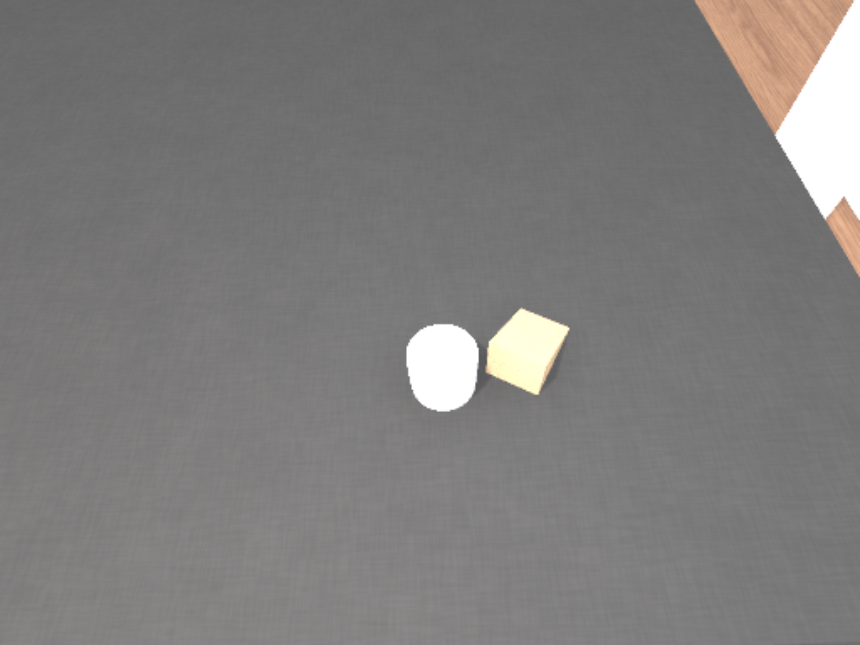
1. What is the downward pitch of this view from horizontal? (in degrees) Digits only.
56
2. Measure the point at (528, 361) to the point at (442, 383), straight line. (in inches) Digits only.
3
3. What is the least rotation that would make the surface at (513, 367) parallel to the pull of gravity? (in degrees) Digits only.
0
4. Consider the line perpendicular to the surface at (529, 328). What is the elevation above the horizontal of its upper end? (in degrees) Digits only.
57
